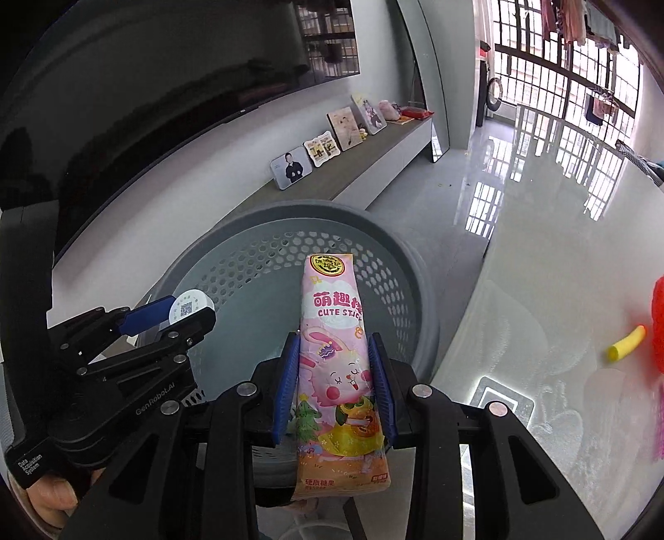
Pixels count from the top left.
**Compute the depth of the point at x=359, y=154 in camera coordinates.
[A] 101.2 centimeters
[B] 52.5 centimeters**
A

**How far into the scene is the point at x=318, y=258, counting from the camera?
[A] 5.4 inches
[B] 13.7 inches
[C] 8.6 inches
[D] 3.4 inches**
A

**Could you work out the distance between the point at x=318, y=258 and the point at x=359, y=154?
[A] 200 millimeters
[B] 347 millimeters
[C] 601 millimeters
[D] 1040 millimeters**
D

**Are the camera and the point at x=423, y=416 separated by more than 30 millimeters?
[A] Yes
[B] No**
A

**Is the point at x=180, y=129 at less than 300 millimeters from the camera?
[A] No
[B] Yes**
A

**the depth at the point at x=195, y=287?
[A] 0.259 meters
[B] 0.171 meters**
A

